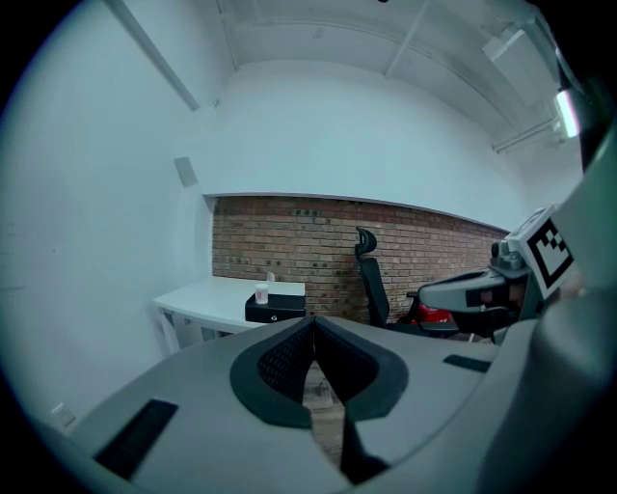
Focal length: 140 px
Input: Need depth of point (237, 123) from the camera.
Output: Approx. 911 mm
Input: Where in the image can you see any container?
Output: (260, 290)
